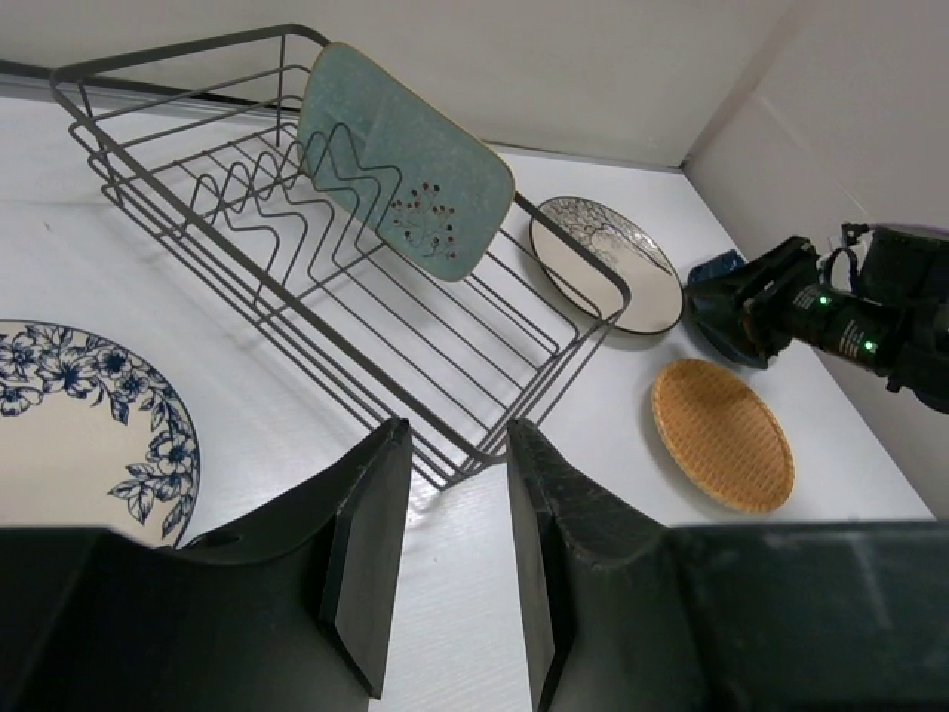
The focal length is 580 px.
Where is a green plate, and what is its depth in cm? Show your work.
Position in the image: (408, 178)
Edges: (304, 97), (492, 237)
Size in pixels = sqrt((492 - 304)^2 + (237 - 97)^2) = 234 px
Real size ≈ 21.1 cm
Depth = focal length * real size / size in pixels = 580 * 21.1 / 234 = 52.3 cm
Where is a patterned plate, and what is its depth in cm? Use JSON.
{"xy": [82, 416], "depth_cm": 37.9}
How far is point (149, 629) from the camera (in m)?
0.041
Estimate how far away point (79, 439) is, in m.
0.371
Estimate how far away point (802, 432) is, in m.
0.690
